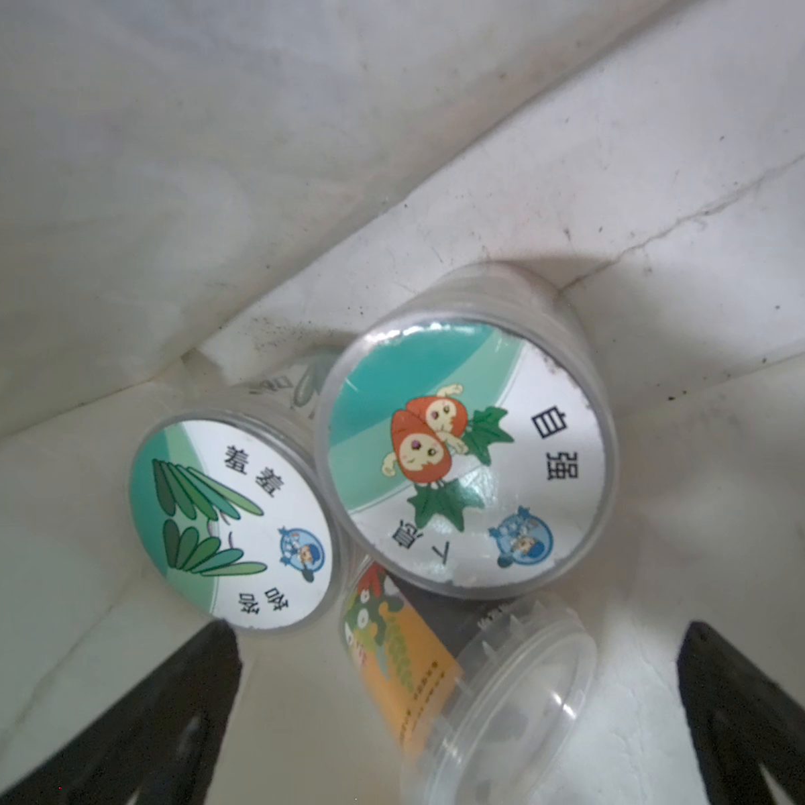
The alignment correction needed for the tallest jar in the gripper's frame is 0.002 meters right and 0.022 meters up.
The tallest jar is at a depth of 0.125 meters.
